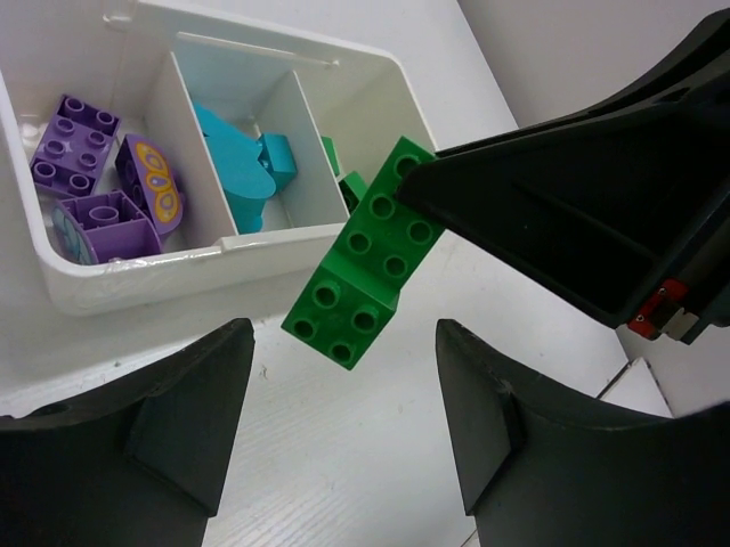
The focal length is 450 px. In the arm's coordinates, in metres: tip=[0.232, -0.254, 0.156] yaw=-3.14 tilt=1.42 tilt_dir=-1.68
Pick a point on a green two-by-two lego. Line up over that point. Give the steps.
Green two-by-two lego: at (346, 304)
Going straight down, the gripper lands at: (334, 337)
Offset right in the image ≈ -0.001 m
Offset up in the image ≈ 0.009 m
Image right, in the arm's axes = (cos(yaw), sin(yaw)) = (cos(-3.14), sin(-3.14)) = (-1.000, -0.002)
Image up, in the arm's axes = (-sin(yaw), cos(yaw)) = (0.002, -1.000)
Move = offset right × image right + offset up × image up = -0.001 × (-1.000, -0.002) + 0.009 × (0.002, -1.000) = (0.001, -0.009) m
Goal = tip + move = (0.232, -0.254) + (0.001, -0.009) = (0.233, -0.263) m
Distance to move = √(0.001² + (-0.009)²) = 0.009 m
Lined up before moving (within 0.02 m)? 0.009 < 0.02, so yes
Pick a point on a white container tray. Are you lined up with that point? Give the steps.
White container tray: at (151, 59)
Going straight down, the gripper lands at: (334, 337)
Offset right in the image ≈ -0.081 m
Offset up in the image ≈ 0.175 m
Image right, in the arm's axes = (cos(yaw), sin(yaw)) = (cos(-3.14), sin(-3.14)) = (-1.000, -0.002)
Image up, in the arm's axes = (-sin(yaw), cos(yaw)) = (0.002, -1.000)
Move = offset right × image right + offset up × image up = -0.081 × (-1.000, -0.002) + 0.175 × (0.002, -1.000) = (0.081, -0.175) m
Goal = tip + move = (0.232, -0.254) + (0.081, -0.175) = (0.313, -0.429) m
Distance to move = √(0.081² + (-0.175)²) = 0.193 m
Lined up (within 0.02 m)? 0.193 ≥ 0.02, so no
